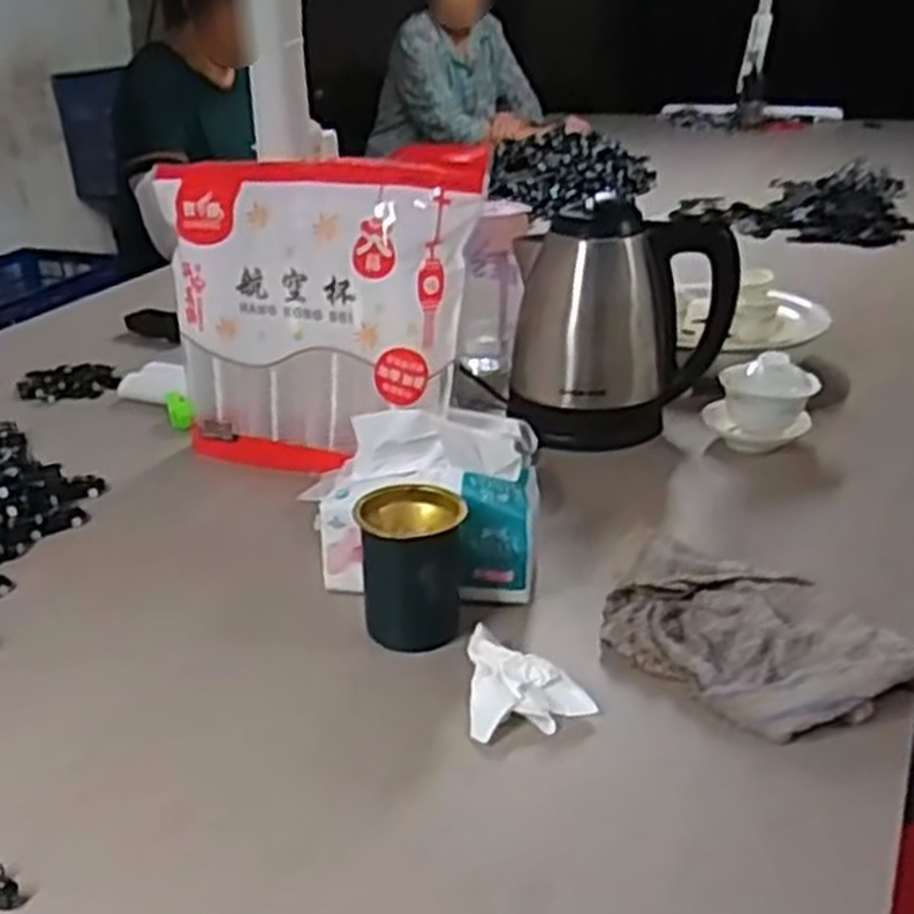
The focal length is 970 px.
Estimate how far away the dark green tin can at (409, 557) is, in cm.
70.2
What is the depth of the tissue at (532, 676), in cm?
64.2
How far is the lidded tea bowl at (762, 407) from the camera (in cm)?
94.7
